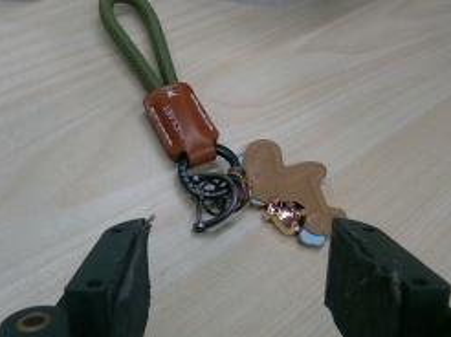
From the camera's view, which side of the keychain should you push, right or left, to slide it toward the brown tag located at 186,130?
Right
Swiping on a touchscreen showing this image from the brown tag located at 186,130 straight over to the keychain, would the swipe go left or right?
Right
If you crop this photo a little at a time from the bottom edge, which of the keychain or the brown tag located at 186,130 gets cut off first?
The keychain
